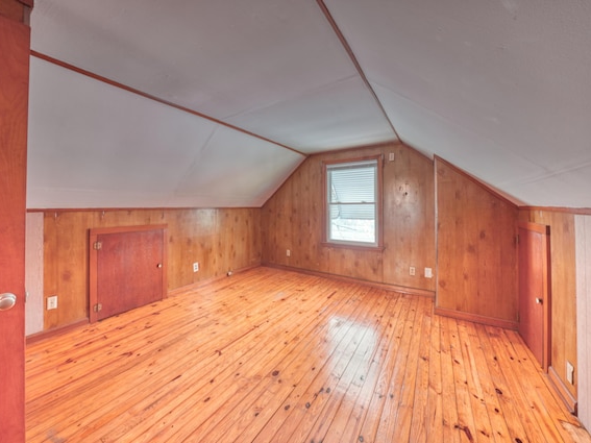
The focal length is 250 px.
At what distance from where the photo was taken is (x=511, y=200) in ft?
8.02

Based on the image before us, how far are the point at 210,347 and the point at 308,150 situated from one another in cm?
305

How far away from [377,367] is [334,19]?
2288 millimetres

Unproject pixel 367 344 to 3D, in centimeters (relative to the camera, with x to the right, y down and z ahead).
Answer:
(65, 112, 228)

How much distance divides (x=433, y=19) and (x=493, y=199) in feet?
8.01

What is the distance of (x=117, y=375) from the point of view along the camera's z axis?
177 cm

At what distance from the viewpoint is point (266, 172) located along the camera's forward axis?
396 centimetres

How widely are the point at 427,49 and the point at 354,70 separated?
0.73m

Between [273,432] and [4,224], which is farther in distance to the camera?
[273,432]

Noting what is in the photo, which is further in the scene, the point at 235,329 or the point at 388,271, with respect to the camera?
the point at 388,271

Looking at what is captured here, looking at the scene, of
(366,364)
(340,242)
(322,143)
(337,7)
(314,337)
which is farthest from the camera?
(340,242)

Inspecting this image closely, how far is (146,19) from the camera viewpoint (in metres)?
1.10

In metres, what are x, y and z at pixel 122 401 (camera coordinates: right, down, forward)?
(-1.12, 1.16, 1.53)

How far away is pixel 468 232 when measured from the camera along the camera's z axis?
2.75m

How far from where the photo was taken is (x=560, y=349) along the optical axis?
174 centimetres

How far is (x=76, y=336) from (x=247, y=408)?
1.98 m

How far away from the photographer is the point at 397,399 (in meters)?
1.63

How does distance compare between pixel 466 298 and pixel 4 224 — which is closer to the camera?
pixel 4 224

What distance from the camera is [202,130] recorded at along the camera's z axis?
2.38 metres

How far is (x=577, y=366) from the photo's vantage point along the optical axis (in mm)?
1533

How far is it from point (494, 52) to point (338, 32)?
30.7 inches

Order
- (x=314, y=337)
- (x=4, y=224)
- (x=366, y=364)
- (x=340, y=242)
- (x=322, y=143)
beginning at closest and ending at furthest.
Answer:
(x=4, y=224) → (x=366, y=364) → (x=314, y=337) → (x=322, y=143) → (x=340, y=242)

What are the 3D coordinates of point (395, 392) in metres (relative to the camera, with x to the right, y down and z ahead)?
(0.67, 1.16, 1.70)
